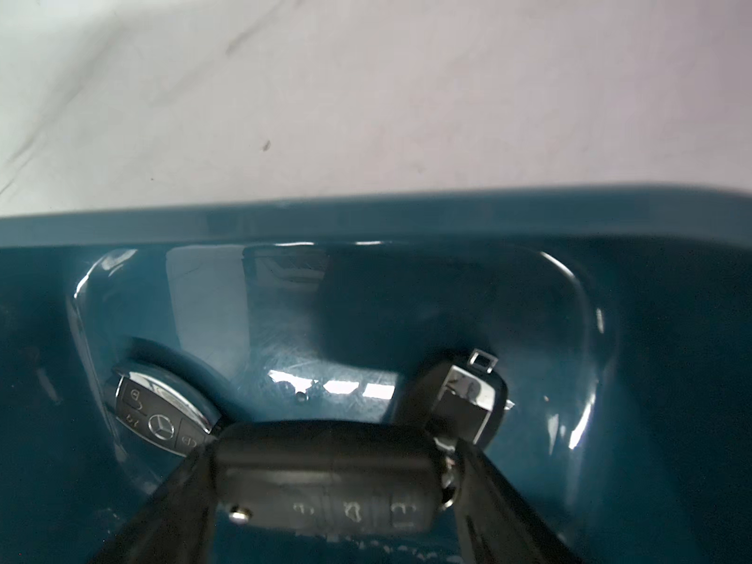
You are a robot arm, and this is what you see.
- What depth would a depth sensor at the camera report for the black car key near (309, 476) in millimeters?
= 82
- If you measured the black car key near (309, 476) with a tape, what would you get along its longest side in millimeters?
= 58
